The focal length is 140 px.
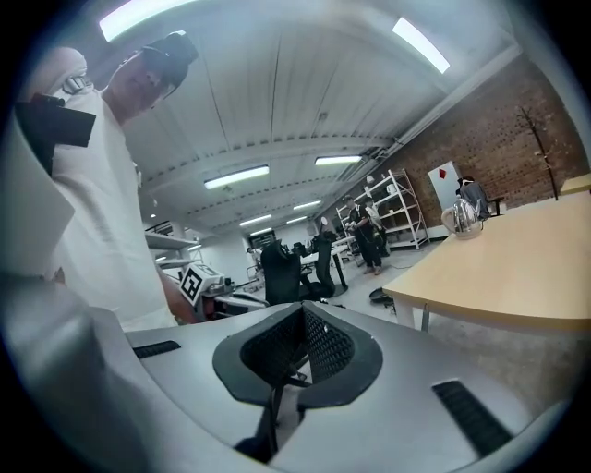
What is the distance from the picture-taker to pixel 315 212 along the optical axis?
4.729m

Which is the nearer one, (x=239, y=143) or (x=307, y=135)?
(x=239, y=143)

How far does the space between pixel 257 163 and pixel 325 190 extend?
9.044ft

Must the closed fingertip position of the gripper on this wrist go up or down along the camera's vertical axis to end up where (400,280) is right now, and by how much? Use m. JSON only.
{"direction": "down", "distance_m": 0.100}

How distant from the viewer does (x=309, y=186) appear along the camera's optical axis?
12.653 feet

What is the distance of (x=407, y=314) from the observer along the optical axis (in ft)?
1.300

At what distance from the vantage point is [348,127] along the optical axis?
2.008 m

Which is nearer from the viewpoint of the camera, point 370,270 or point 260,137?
point 260,137

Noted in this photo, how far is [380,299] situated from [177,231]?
13.438 ft

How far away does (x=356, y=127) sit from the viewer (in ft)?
6.658

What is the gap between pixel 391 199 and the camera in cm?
291.0

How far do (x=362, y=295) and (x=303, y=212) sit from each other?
3.472 metres

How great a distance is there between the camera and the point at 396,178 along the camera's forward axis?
2686mm

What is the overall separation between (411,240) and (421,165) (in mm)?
1678

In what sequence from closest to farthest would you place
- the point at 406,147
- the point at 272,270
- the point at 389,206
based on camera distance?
the point at 272,270
the point at 406,147
the point at 389,206

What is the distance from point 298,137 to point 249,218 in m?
3.074

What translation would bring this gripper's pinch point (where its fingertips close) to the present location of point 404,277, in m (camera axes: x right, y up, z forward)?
(0.392, -0.092, 0.336)

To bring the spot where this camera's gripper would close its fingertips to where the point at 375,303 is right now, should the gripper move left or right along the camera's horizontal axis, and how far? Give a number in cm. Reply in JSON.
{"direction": "right", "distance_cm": 87.2}

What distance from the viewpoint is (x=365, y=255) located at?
247.9 centimetres

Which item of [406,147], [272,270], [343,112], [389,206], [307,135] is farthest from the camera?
[389,206]

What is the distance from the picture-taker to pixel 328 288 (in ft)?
4.702

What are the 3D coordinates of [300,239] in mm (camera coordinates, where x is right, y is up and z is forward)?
(-8, -36, 4676)

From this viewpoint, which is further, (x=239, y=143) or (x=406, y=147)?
(x=406, y=147)

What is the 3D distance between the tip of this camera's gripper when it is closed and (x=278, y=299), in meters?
0.786

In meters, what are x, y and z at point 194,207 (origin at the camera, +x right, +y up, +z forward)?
(-2.588, 0.762, 2.874)

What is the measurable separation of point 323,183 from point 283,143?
218.4cm

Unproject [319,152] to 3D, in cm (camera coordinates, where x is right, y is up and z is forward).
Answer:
(39.1, 175.8, 258.2)
